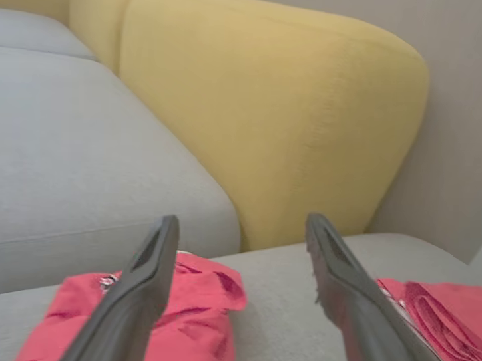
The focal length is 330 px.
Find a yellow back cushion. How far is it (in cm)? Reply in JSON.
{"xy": [282, 86], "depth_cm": 54.3}
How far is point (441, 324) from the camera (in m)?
0.328
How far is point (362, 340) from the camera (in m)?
0.066
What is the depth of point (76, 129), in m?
0.618
